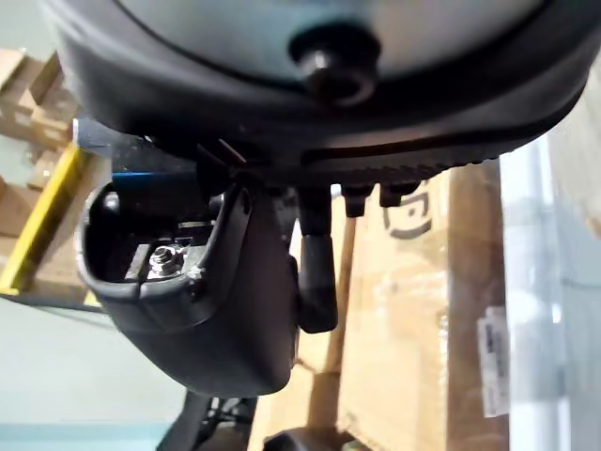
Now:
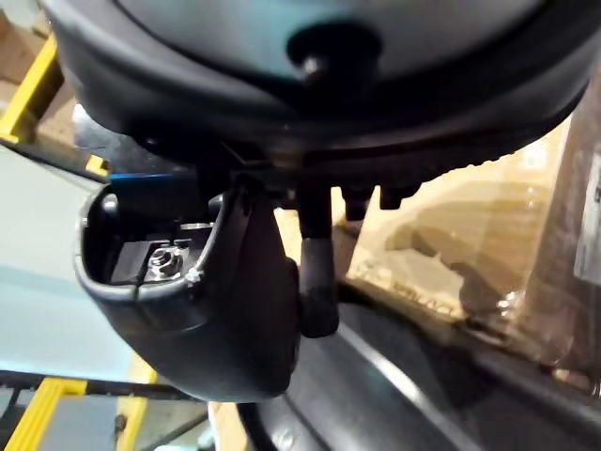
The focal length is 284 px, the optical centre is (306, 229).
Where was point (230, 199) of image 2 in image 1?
on the gripper
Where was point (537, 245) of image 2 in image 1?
[420, 403]
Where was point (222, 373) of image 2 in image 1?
on the gripper
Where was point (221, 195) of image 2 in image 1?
on the gripper
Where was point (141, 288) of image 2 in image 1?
on the gripper
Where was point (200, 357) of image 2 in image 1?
on the gripper
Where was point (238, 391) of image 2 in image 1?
on the gripper
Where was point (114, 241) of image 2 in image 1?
on the gripper
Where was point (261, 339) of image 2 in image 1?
on the gripper
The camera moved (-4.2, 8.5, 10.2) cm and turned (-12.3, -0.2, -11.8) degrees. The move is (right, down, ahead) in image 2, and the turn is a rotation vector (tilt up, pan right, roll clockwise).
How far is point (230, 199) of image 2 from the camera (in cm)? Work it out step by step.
Same point in image 1: it moves with the camera, so can't triangulate
Depth ~ 6.0 cm
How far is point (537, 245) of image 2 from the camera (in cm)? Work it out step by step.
Same point in image 1: (420, 403)
Lens distortion: small
Corrected for the turn = (420, 403) rotated by (12.3, 0.2, 11.8) degrees = (381, 345)
Disparity in x = 381 - 537 = -156 px
Pixels from centre = 381 - 306 = 75 px
Depth = (focal length * move right - pixels from centre * move ahead) / disparity = (284 * (-4.2) - 75 * 10.2) / (-156) = (-1192.8 - 765) / (-156) = -1957.8 / (-156) = 12.5 cm
